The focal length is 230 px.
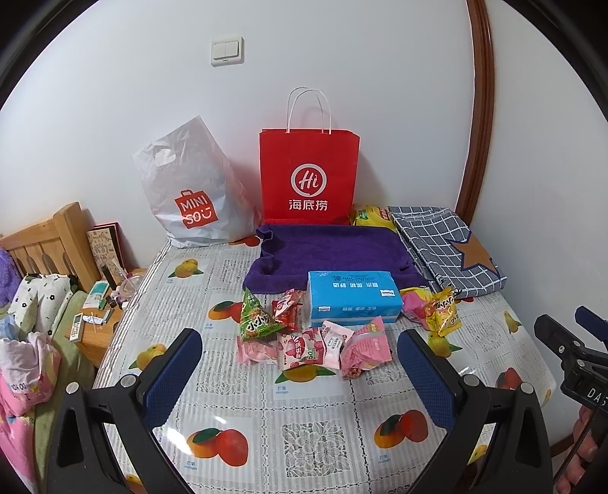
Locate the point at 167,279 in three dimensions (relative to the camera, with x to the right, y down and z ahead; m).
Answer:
(-0.297, 0.034, 0.462)

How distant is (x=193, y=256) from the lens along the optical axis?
1.746 feet

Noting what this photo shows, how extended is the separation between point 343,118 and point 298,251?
389 millimetres

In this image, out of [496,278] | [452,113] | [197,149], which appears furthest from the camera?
[452,113]

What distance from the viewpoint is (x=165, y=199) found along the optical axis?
0.479m

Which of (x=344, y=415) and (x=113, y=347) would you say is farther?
(x=113, y=347)

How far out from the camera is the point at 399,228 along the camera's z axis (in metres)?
0.588

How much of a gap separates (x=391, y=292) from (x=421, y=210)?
401 mm

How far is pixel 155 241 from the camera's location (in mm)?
719

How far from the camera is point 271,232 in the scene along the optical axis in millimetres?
529

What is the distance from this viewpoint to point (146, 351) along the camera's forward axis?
31.4 centimetres

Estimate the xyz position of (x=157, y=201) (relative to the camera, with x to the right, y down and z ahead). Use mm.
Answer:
(-347, -153, 480)

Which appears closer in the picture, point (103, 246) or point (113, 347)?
point (113, 347)

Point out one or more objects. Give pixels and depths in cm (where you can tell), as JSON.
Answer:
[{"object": "white plastic bag", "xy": [194, 190], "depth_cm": 46.3}, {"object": "red paper bag", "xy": [309, 175], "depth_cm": 52.1}, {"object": "cluttered bedside stand", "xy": [99, 315]}, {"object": "red candy", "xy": [287, 310]}, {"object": "blue tissue box", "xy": [353, 300], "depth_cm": 35.7}, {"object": "fruit-print tablecloth", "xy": [304, 418], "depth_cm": 25.7}]

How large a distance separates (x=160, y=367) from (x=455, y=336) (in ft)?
1.509

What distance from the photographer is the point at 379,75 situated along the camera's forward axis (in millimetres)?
462

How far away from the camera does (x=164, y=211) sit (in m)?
0.500

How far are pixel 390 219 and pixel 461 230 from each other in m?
0.229
